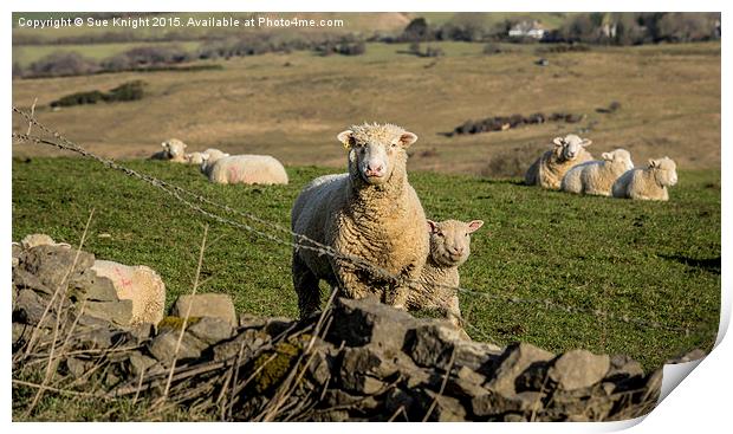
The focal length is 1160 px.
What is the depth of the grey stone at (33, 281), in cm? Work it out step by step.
Opposite edges: (12, 272), (53, 293)
Physical span ~ 37.0 cm
Span in the image = sqrt((53 - 12)**2 + (293 - 272)**2) = 46 px
Depth = focal length * physical span / span in the image = 1160 * 37.0 / 46 = 933.0 cm
